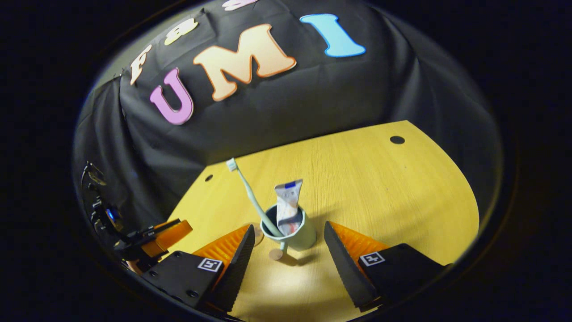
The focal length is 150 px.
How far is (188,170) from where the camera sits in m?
0.665

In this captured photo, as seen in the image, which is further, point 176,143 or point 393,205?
point 176,143

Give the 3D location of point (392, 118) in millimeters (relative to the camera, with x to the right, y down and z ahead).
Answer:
(481, -238, 486)

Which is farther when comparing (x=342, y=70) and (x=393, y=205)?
(x=342, y=70)

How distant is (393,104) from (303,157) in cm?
50.4

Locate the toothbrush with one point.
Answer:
(250, 192)

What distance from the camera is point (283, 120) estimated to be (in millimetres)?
537

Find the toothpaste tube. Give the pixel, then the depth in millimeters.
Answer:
[288, 205], 184 millimeters

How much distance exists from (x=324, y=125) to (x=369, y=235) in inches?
18.73

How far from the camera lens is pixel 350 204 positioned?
0.843 feet

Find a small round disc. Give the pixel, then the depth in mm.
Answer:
(275, 255), 153 mm

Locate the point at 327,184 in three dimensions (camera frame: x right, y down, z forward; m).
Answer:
(0.099, 0.053, 0.328)

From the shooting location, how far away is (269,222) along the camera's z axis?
7.49 inches

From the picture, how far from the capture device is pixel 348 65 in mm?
369

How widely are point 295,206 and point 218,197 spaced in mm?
375

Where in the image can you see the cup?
(295,235)

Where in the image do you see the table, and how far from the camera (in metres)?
(380, 188), 0.254 metres

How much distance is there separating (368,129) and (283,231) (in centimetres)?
47.0

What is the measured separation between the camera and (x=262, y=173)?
0.468 m

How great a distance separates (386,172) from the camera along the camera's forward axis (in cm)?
27.6

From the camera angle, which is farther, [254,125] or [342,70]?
[254,125]

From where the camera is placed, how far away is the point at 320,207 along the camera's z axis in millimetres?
281
